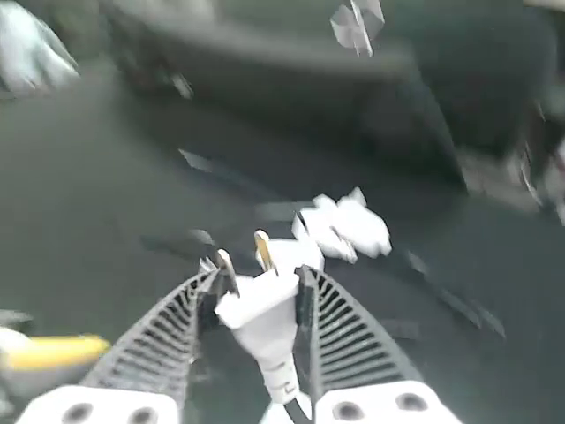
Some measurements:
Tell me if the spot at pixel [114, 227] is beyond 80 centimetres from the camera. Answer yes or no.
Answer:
no
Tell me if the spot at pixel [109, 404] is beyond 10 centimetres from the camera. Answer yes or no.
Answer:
no
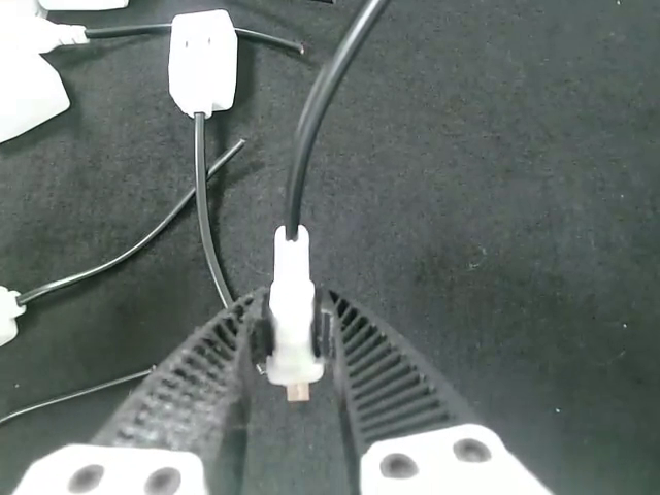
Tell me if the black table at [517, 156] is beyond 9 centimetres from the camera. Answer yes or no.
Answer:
yes
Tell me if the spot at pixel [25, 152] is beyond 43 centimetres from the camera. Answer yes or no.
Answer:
no
